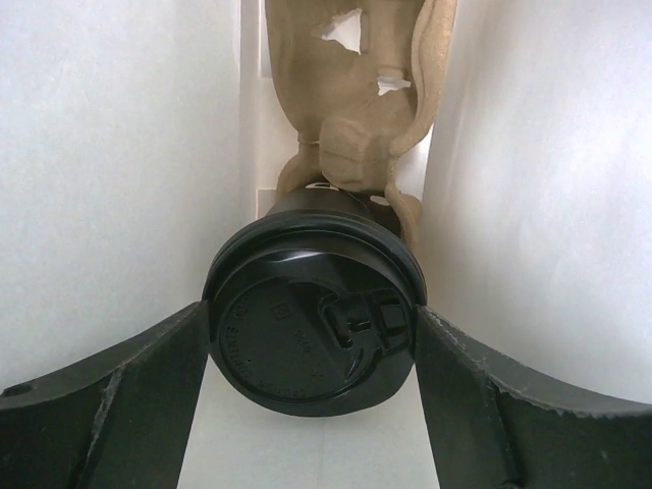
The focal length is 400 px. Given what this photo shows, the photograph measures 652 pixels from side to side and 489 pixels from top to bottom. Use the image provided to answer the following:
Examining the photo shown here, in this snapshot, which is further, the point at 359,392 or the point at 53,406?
the point at 359,392

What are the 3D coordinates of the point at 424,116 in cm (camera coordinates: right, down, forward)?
(4.6, -6.6, 19.9)

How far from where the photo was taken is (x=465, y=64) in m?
0.23

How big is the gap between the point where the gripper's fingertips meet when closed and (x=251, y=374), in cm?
3.4

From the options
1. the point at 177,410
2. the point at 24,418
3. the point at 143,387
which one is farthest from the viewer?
the point at 177,410

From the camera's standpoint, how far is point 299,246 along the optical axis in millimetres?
139

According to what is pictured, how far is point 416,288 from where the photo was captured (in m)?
0.15

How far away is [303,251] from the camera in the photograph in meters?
0.14

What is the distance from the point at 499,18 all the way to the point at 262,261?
0.19 meters

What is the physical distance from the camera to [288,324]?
0.481ft

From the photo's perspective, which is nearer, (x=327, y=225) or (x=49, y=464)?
(x=49, y=464)

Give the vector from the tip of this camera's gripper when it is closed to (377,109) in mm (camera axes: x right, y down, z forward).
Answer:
(32, -98, 62)

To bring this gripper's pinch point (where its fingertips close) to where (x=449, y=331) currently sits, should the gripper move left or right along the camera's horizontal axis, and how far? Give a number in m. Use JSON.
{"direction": "right", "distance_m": 0.041}

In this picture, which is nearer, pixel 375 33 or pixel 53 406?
pixel 53 406

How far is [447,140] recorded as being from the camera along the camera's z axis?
0.24 meters

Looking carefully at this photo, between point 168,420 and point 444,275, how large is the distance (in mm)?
205

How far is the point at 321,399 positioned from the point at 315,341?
0.082ft

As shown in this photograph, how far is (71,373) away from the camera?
83 mm

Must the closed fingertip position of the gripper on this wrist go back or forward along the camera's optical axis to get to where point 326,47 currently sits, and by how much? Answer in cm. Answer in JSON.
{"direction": "forward", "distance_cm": 5.8}

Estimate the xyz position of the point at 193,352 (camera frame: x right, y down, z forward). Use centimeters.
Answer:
(-4.4, 3.3, 12.5)

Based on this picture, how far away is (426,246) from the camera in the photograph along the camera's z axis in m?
0.27

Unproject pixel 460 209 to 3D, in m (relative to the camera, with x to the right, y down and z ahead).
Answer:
(0.082, -0.024, 0.252)

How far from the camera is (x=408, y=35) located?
20.5cm

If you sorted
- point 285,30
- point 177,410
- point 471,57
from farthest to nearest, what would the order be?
point 471,57 → point 285,30 → point 177,410

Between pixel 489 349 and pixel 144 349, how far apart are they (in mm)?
84

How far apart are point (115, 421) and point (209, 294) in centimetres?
6.9

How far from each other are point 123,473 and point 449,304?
0.23 meters
